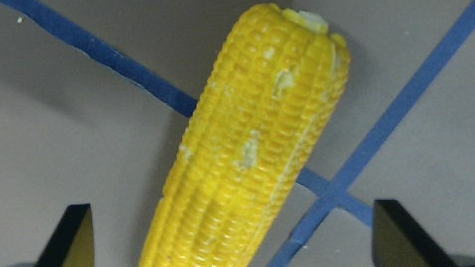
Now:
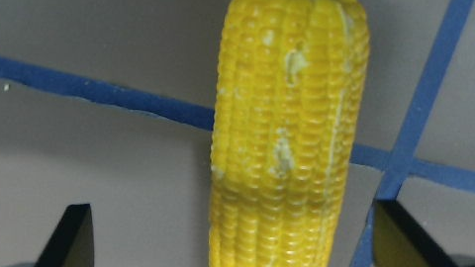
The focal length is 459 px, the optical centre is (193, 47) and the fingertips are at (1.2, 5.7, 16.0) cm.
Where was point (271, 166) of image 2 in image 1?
[236, 159]
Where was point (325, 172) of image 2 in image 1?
[277, 178]
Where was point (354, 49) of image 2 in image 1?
[334, 85]
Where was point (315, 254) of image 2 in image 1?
[246, 245]
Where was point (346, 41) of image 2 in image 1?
[330, 76]
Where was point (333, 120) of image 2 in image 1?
[299, 137]
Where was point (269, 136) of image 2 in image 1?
[243, 134]
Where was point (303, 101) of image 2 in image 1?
[280, 113]
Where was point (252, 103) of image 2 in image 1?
[238, 102]
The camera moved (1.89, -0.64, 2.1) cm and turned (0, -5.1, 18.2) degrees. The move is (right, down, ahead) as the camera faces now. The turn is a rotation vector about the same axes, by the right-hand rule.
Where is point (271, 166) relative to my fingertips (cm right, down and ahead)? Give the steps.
Same point in image 1: (236, 159)
Lens distortion: small
With the camera's turn undone = (236, 159) rotated by (0, 5.1, -18.2) degrees = (311, 135)
Shift in x = 311 - 271 = 40 px
Pixels from centre = 311 - 193 = 118 px
Depth = (focal length · move right - pixels from centre · move ahead) / shift = (459 · 1.89 - 118 · 2.1) / 40 = (867.51 - 247.8) / 40 = 619.71 / 40 = 15.5 cm
Right of the camera = (x - centre x) · depth / focal length = (271 - 193) · 15.5 / 459 = 2.6 cm
Down from the camera = (y - centre y) · depth / focal length = (166 - 47) · 15.5 / 459 = 4.0 cm
From the fingertips = (right, down, depth) - fingertips = (2.6, 4.0, 15.5) - (1.2, 5.7, 16.0) = (1.4, -1.7, -0.5) cm
Between the fingers? maybe
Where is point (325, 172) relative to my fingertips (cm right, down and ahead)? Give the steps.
Same point in image 1: (277, 178)
Lens distortion: small
With the camera's turn undone = (277, 178) rotated by (0, 5.1, -18.2) degrees = (357, 141)
Shift in x = 357 - 325 = 32 px
Pixels from centre = 357 - 193 = 164 px
Depth = (focal length · move right - pixels from centre · move ahead) / shift = (459 · 1.89 - 164 · 2.1) / 32 = (867.51 - 344.4) / 32 = 523.11 / 32 = 16.3 cm
Right of the camera = (x - centre x) · depth / focal length = (325 - 193) · 16.3 / 459 = 4.7 cm
Down from the camera = (y - centre y) · depth / focal length = (172 - 47) · 16.3 / 459 = 4.4 cm
From the fingertips = (right, down, depth) - fingertips = (4.7, 4.4, 16.3) - (1.2, 5.7, 16.0) = (3.5, -1.3, 0.3) cm
Between the fingers? maybe
